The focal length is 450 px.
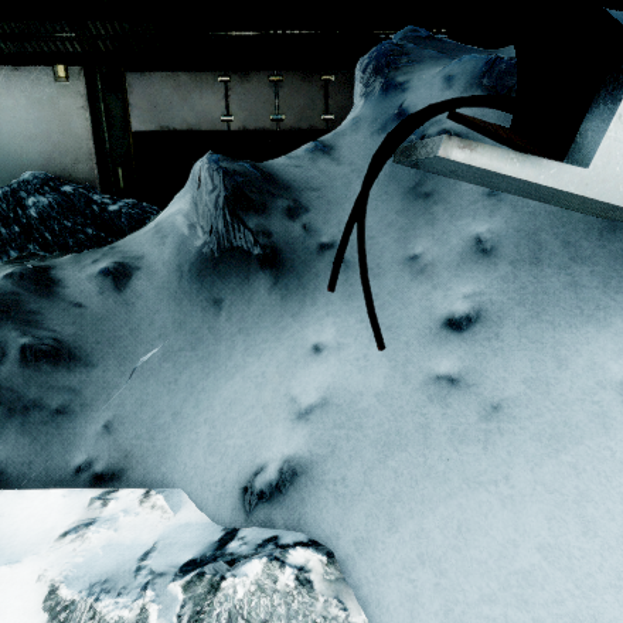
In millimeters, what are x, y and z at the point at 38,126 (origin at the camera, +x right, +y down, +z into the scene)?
(-2882, -1947, 5172)

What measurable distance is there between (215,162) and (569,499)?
2.27 m

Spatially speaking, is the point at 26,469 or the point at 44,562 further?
the point at 26,469

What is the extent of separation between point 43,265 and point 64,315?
1.69ft

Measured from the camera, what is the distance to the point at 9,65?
5.07m

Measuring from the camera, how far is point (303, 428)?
153 cm

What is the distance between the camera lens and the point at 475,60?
2319 millimetres

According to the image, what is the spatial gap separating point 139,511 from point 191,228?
1.68 meters

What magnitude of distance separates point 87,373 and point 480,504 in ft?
6.29

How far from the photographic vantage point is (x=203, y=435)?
1793mm

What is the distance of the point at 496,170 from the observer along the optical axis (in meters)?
1.05

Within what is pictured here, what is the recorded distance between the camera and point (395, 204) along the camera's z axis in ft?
7.02

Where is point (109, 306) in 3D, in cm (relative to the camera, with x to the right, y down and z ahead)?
(-110, -2, 258)

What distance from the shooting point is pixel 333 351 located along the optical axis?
174 cm

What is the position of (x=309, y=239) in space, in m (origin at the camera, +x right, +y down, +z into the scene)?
(0.00, -0.34, 2.25)

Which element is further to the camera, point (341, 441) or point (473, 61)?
point (473, 61)

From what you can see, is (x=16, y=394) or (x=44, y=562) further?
(x=16, y=394)

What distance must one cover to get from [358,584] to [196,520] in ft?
2.03

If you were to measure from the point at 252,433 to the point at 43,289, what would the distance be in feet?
5.65

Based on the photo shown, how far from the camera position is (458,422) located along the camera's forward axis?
4.24ft

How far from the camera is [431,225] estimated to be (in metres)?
1.91

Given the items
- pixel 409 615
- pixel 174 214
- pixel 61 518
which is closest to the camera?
pixel 409 615

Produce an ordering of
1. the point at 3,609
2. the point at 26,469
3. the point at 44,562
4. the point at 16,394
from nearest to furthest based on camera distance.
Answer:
the point at 3,609 → the point at 44,562 → the point at 26,469 → the point at 16,394
